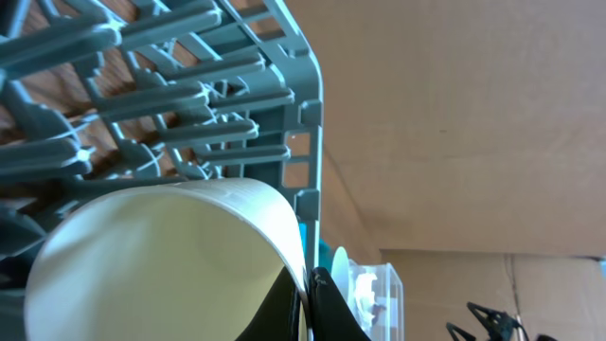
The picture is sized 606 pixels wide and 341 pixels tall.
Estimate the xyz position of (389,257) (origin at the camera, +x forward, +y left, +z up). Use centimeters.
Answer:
(129.1, -36.1, -36.0)

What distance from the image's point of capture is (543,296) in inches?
41.42

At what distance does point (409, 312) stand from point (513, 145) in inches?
33.89

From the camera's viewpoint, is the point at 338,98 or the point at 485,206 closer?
the point at 338,98

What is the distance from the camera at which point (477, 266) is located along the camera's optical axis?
1159 millimetres

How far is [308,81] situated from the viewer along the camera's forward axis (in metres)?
0.290

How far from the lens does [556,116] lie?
487mm

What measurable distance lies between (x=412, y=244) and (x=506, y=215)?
39.8cm

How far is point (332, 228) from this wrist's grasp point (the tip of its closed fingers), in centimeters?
59.1

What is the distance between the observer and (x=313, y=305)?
0.070 m

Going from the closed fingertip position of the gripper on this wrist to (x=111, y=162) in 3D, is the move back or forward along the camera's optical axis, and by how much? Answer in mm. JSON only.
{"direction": "forward", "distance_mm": 111}

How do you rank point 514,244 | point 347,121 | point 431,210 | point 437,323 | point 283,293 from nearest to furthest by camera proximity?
point 283,293 < point 347,121 < point 431,210 < point 514,244 < point 437,323

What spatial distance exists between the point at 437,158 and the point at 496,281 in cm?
77.2

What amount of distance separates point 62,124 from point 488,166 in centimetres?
70.2

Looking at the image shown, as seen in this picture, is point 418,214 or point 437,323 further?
point 437,323

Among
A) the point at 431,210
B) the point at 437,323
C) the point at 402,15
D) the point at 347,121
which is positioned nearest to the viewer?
the point at 402,15

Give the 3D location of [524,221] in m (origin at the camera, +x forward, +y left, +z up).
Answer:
(0.853, -0.617, -0.139)

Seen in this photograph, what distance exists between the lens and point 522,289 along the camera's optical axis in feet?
3.543

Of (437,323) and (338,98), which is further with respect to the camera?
(437,323)

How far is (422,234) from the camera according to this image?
105.8 centimetres

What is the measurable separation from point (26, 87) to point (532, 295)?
139.2 cm

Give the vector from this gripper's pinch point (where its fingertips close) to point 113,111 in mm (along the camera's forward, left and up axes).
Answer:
(90, 115, 70)

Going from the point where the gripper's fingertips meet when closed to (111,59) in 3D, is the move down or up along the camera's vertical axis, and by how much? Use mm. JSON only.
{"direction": "up", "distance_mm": 111}

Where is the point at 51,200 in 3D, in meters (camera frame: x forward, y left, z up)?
(0.172, 0.143, -0.016)

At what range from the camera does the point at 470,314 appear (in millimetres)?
1109

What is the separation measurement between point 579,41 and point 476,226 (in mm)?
677

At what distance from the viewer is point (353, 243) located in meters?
0.841
